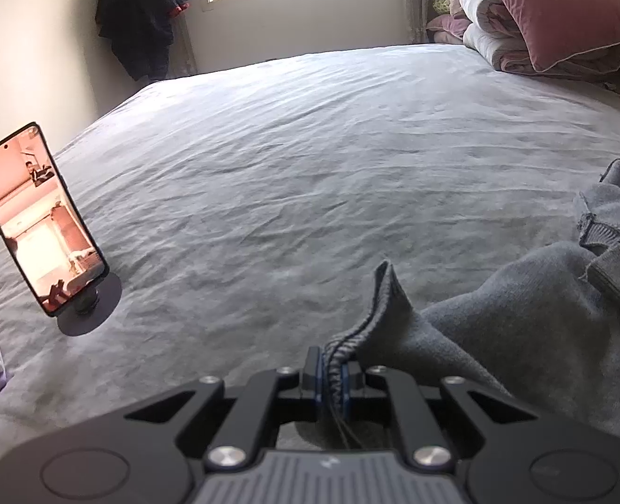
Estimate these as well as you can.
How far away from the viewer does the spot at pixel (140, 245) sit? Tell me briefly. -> In this image, the depth of the spot at pixel (140, 245) is roughly 13.8 inches.
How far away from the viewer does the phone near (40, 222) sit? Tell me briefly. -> In this image, the depth of the phone near (40, 222) is roughly 9.0 inches.
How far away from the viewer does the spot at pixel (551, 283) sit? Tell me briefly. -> In this image, the depth of the spot at pixel (551, 283) is roughly 6.4 inches.
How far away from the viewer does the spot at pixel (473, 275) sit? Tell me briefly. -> In this image, the depth of the spot at pixel (473, 275) is roughly 9.3 inches.
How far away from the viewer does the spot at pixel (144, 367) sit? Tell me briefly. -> In this image, the depth of the spot at pixel (144, 367) is roughly 8.7 inches.
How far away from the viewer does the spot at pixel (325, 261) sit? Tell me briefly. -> In this image, the depth of the spot at pixel (325, 261) is roughly 11.0 inches.
